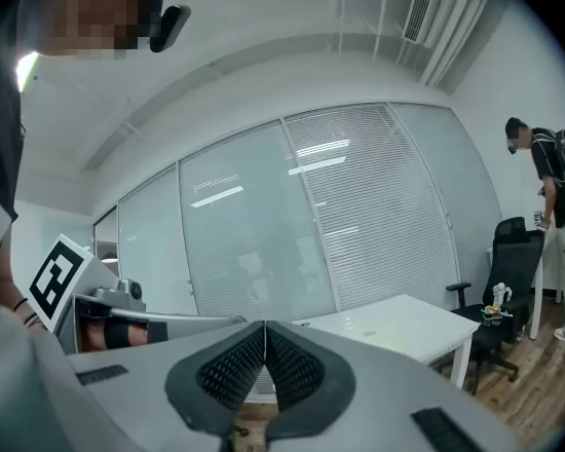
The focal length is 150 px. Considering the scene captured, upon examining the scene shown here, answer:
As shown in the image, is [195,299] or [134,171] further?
[134,171]

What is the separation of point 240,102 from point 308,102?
0.666 metres

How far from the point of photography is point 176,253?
110.4 centimetres

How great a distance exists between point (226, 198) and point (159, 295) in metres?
1.050

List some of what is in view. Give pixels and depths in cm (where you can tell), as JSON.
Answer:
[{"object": "table", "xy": [402, 326], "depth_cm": 51.2}, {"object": "person", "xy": [556, 206]}]

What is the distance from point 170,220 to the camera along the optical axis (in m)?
1.173

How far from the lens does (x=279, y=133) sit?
1.216m

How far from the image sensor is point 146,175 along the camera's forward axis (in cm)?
130.3

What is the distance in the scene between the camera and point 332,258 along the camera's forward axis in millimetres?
991

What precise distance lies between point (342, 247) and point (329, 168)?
571 millimetres

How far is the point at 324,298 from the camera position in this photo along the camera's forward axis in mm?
944

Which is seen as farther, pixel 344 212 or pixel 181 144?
pixel 181 144

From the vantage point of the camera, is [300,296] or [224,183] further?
[224,183]

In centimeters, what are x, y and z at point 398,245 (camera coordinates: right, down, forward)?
(80.3, 11.7, 95.1)

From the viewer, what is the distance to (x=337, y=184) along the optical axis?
108.2 cm

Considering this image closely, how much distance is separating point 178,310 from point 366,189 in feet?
5.737

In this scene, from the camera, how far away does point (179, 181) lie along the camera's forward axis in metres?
1.230

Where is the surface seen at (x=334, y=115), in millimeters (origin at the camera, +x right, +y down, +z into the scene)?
(465, -970, 1206)
